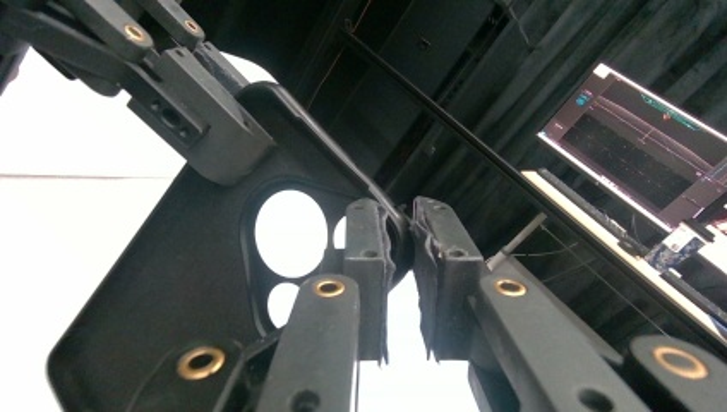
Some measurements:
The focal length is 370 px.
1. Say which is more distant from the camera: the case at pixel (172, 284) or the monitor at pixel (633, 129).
the monitor
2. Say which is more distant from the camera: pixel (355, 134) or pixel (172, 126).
pixel (355, 134)
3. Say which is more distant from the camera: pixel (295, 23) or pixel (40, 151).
pixel (295, 23)
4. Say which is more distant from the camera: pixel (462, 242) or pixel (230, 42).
pixel (230, 42)
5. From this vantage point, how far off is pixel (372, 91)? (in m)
1.56 meters
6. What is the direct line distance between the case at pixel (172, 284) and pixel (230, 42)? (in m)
1.40 meters
